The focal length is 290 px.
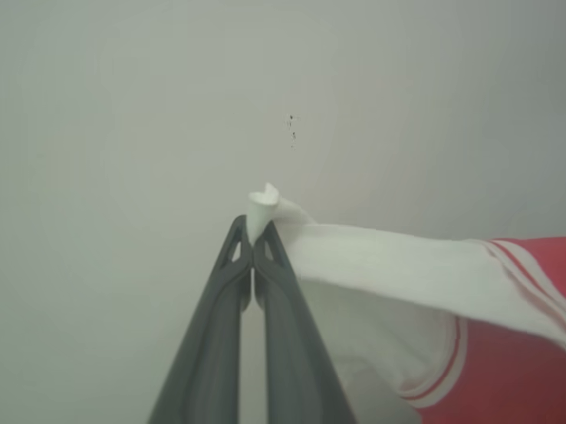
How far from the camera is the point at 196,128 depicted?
387 mm

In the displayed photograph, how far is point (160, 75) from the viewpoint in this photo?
1.173ft

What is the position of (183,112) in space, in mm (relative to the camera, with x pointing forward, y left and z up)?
(377, 135, 135)

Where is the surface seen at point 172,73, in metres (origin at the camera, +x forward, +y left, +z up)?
(0.360, 0.144, 0.182)

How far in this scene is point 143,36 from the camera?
34.3cm

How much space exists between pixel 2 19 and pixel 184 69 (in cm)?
21.7

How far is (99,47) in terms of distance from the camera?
329 mm

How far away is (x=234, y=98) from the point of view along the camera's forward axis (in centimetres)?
39.2

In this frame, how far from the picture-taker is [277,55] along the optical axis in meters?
0.399

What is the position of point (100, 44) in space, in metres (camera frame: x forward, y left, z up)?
(0.329, 0.226, 0.208)

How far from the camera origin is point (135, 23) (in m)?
0.338

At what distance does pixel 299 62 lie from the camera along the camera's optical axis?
41.4 cm

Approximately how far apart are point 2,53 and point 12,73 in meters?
0.025

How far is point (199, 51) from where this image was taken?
365mm
